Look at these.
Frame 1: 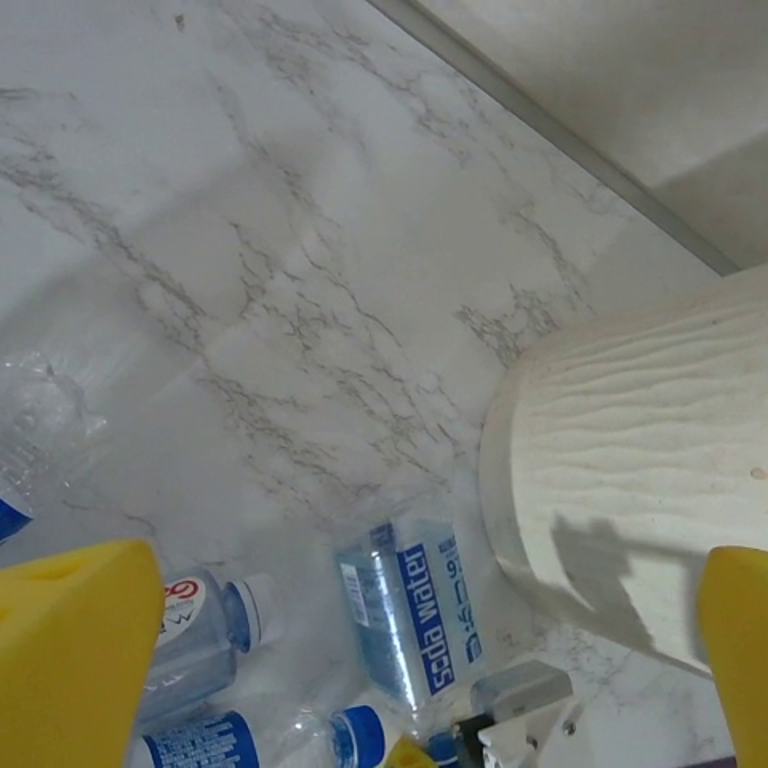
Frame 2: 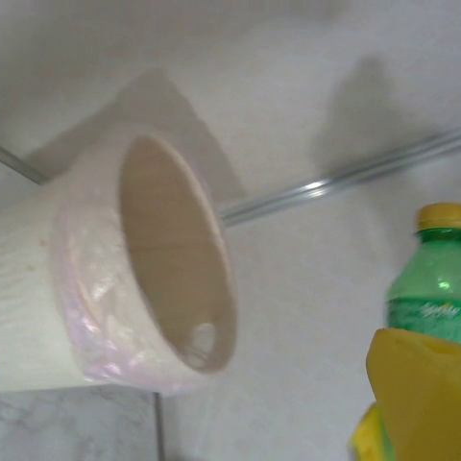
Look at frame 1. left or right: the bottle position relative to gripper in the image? left
